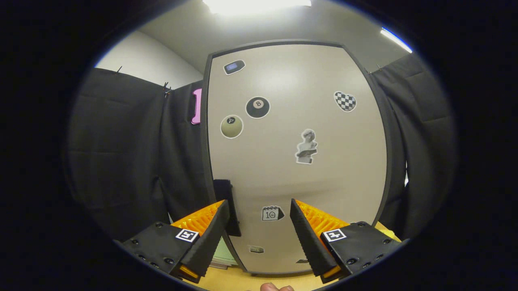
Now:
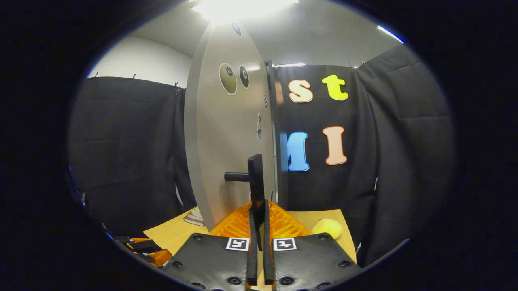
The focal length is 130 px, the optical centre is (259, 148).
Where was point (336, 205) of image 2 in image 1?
hidden
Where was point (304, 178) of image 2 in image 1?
hidden
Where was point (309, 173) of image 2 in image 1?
hidden
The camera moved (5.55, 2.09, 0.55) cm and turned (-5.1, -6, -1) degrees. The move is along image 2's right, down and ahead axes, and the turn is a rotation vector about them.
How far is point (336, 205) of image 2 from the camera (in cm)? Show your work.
In image 1: hidden, so can't triangulate
Depth ≈ 84.6 cm
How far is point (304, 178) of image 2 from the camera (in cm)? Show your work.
In image 1: hidden, so can't triangulate
Depth ≈ 89.9 cm
